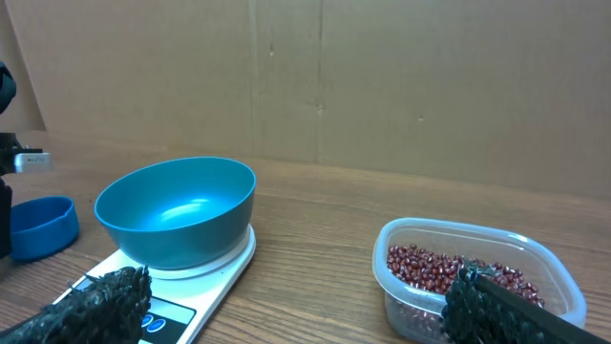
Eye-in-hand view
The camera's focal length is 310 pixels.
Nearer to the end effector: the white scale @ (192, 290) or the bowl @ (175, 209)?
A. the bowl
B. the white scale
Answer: B. the white scale
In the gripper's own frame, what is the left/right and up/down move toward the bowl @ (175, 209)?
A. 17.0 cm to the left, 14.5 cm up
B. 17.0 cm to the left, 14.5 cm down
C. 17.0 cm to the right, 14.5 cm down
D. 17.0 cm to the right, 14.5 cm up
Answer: B. 17.0 cm to the left, 14.5 cm down
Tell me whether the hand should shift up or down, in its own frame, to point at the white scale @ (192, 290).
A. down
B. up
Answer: A. down
